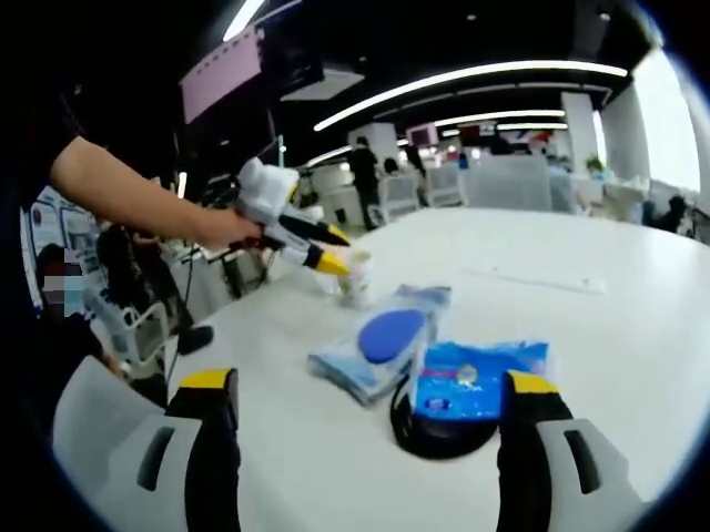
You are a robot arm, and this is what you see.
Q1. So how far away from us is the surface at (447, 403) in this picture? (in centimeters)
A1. about 16.3 cm

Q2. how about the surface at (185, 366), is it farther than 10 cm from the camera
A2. yep

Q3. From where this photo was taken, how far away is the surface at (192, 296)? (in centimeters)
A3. about 146.1 cm

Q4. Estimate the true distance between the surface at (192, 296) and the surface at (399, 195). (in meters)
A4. about 2.293 m

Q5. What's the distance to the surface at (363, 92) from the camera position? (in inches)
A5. about 143.2 in

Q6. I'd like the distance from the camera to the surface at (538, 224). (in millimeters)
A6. about 608 mm

